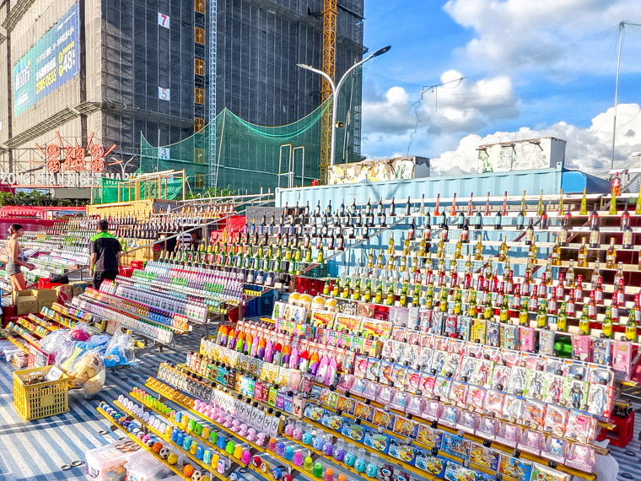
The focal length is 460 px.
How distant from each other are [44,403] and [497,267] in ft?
19.7

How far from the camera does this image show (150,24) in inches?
1428

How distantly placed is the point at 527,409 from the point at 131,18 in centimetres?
3960

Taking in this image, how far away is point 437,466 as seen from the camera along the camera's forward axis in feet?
10.0

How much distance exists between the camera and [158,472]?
367 centimetres

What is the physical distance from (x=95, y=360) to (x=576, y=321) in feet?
17.1

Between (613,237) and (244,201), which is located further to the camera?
(244,201)

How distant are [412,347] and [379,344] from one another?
32 cm

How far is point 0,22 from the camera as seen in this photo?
52.2m

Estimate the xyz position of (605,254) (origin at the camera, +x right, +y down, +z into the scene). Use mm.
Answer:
(2980, 160, 5037)

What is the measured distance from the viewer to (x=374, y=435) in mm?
3418

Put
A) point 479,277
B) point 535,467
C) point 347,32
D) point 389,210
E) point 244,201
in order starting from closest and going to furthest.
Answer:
point 535,467 < point 479,277 < point 389,210 < point 244,201 < point 347,32

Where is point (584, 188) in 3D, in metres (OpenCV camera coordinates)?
(3.43, -0.66, 6.31)

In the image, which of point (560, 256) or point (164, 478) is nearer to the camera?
point (164, 478)

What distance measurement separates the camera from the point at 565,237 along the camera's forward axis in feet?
15.7

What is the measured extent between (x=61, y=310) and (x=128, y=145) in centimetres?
2951

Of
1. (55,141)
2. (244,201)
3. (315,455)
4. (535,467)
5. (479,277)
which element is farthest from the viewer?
(55,141)

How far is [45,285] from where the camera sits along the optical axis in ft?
32.7

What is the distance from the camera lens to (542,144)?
6781 millimetres

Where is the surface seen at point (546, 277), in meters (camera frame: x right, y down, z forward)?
(2.22, 0.38, 4.71)

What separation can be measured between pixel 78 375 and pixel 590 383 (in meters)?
5.20

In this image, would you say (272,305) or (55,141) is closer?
(272,305)

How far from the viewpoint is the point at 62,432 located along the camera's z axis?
4.65 m
